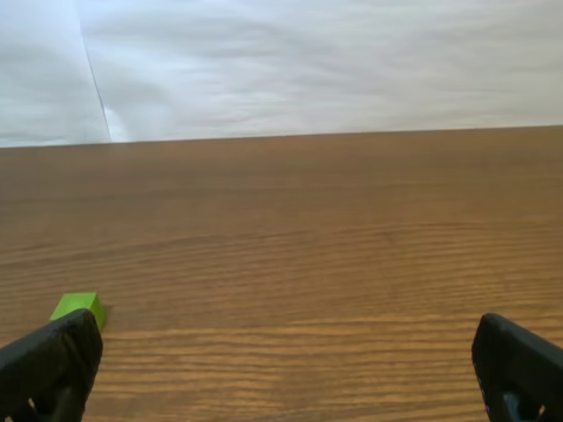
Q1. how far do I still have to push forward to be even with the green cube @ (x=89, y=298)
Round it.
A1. 16 cm in the pointing direction.

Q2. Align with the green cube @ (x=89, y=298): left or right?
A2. Confirmed: left.

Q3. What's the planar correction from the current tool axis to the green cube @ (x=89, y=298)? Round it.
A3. Go 16 cm left and 13 cm down.

